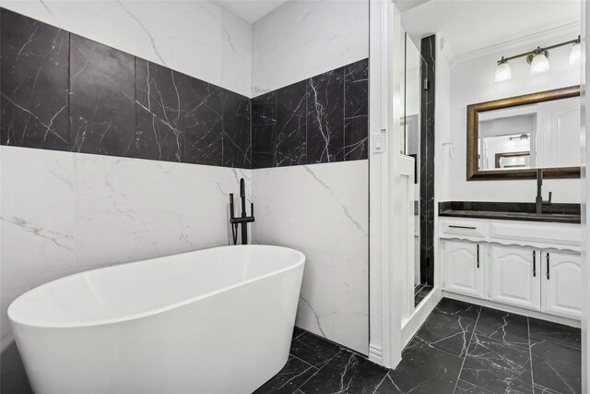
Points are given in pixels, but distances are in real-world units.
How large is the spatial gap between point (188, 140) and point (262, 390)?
63.6 inches

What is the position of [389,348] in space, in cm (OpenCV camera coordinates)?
(55, 88, 161)

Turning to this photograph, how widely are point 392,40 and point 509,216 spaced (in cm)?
175

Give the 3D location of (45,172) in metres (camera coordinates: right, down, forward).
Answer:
(-1.26, -0.13, 1.40)

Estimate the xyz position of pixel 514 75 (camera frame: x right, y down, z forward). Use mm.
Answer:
(2135, -1182, 2688)

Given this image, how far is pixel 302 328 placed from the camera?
2.07 metres

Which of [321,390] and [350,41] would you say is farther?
[350,41]

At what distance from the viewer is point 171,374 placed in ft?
3.46

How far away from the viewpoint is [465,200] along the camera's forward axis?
2928 millimetres

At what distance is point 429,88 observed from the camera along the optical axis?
2.62 m

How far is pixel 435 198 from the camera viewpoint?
2.57 metres

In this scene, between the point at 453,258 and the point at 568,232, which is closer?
the point at 568,232

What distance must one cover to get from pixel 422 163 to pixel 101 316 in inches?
104

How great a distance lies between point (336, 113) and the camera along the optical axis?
6.08ft

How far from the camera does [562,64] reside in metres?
2.46

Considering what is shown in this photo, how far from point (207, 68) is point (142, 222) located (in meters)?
1.23

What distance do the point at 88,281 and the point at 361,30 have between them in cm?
209

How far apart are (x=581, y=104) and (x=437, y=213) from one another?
224 cm

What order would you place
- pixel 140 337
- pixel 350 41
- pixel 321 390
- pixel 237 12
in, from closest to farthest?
pixel 140 337 → pixel 321 390 → pixel 350 41 → pixel 237 12

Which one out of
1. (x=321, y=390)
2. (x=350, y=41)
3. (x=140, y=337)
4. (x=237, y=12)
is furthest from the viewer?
(x=237, y=12)

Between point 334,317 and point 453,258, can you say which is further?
point 453,258

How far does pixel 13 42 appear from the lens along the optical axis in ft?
4.31

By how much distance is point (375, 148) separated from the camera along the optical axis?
165cm
